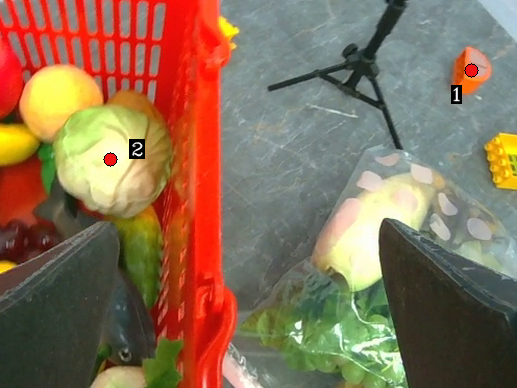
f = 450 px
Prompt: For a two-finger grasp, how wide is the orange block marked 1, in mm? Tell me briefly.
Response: The orange block marked 1 is approximately 63 mm in width.

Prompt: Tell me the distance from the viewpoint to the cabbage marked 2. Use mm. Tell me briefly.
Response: Looking through the camera, the cabbage marked 2 is about 347 mm away.

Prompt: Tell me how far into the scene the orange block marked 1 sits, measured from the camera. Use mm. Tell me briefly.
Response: Seen from the camera, the orange block marked 1 lies at a depth of 624 mm.

